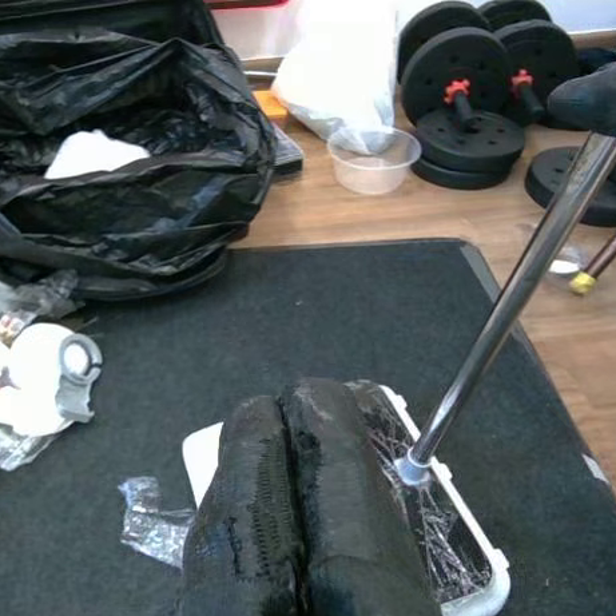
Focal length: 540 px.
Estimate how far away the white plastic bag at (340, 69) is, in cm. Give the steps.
Real span: about 23.9 cm
Endpoints: (278, 69), (394, 69)
Apparent span = 394 - 278 = 116 px
Distance from the camera = focal length * real span / apparent span = 540 * 23.9 / 116 = 111.3 cm
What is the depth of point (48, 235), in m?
0.72
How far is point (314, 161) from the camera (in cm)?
110.2
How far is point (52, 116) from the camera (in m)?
0.87
